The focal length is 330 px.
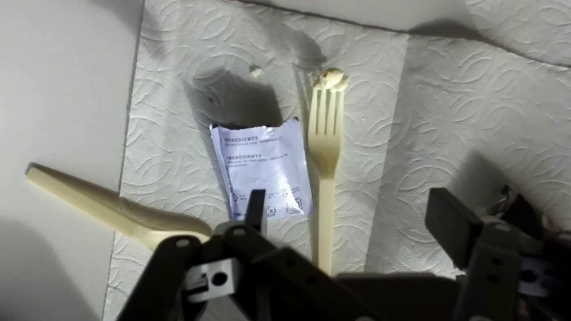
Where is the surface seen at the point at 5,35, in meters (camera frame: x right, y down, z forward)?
(-0.186, -0.084, 0.215)

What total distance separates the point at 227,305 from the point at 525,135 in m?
0.247

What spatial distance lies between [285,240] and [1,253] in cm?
19.8

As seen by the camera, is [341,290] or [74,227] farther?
[74,227]

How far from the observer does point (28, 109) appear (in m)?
0.220

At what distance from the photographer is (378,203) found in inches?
9.16

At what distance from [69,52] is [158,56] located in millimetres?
58

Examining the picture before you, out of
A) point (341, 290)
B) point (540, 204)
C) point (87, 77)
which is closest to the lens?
point (341, 290)

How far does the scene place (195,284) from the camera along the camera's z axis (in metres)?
0.106

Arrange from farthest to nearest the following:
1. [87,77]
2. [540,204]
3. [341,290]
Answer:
1. [540,204]
2. [87,77]
3. [341,290]

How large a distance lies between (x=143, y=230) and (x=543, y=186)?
0.937ft

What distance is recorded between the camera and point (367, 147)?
23.0cm

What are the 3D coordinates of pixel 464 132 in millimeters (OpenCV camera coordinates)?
(125, -21, 231)

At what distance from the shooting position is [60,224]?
0.746 feet

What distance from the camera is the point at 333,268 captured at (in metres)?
0.236

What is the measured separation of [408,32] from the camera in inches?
9.01

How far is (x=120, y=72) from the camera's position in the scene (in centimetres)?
22.0

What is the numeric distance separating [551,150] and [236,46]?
0.237 meters

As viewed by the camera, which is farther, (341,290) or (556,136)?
(556,136)

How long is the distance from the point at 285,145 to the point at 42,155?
0.166 m

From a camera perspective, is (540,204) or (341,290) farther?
(540,204)

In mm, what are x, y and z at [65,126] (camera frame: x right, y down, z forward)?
(-151, -25, 222)

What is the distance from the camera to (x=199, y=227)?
227mm
